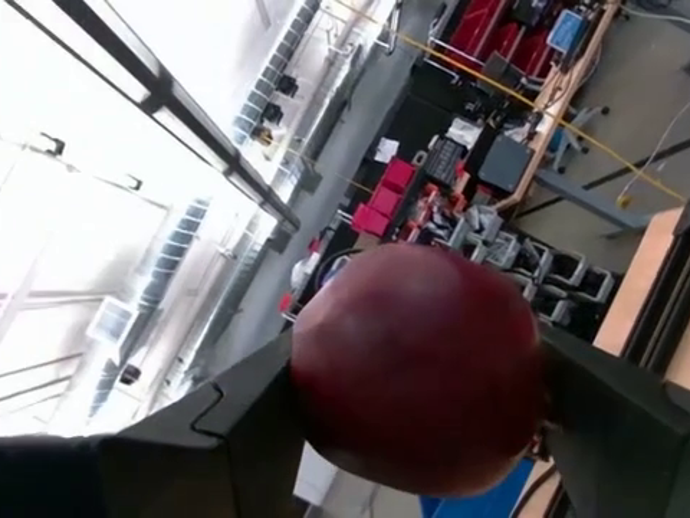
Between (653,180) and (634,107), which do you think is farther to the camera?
(634,107)

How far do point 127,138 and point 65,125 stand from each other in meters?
0.501

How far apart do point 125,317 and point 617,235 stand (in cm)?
367.8

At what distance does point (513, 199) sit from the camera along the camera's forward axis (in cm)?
208.2

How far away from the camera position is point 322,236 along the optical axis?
452.1cm

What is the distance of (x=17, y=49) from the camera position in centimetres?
242.2

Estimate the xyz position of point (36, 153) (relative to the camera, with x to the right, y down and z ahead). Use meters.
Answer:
(-1.820, -0.624, 2.838)

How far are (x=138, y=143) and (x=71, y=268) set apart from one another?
1.042m

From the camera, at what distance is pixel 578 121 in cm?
404.8

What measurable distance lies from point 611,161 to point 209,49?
117.62 inches

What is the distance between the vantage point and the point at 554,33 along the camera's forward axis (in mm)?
2346

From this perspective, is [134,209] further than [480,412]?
Yes

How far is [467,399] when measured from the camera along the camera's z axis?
0.075 m

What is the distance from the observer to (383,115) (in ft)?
16.397

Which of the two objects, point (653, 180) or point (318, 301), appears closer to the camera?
point (318, 301)

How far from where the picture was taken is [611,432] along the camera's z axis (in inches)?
2.72

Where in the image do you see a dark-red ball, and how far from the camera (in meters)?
[416,367], 0.075 meters

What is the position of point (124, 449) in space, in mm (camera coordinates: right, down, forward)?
(-18, 16, 40)
